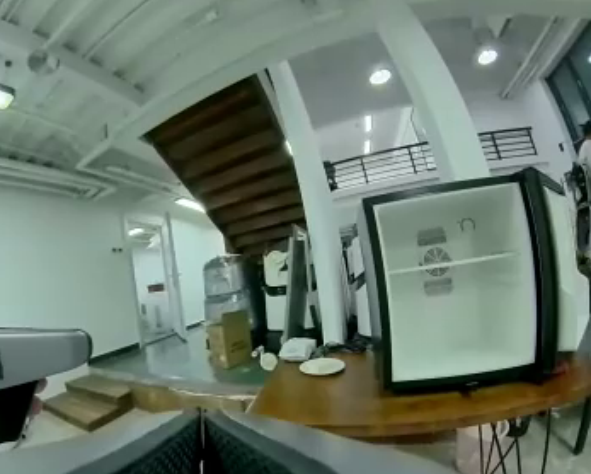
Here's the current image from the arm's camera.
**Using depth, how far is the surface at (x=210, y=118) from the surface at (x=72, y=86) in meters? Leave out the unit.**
1.56

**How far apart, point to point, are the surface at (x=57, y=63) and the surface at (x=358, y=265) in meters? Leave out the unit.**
2.91

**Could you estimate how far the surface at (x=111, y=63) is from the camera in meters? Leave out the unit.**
1.82

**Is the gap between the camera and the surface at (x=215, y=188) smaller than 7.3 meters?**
Yes

